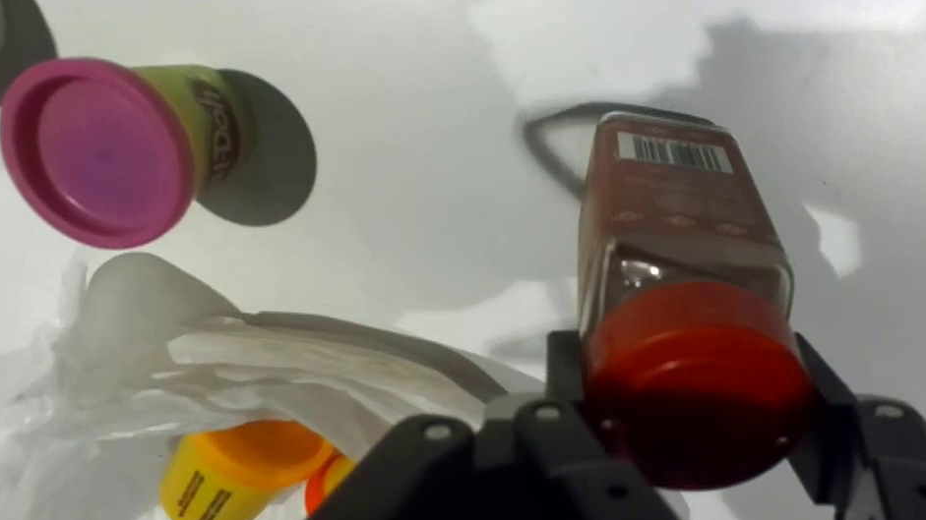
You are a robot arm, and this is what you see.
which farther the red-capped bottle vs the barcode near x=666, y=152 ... the barcode
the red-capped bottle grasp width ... 4.4cm
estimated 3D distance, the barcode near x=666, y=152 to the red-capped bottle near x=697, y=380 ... 7.0cm
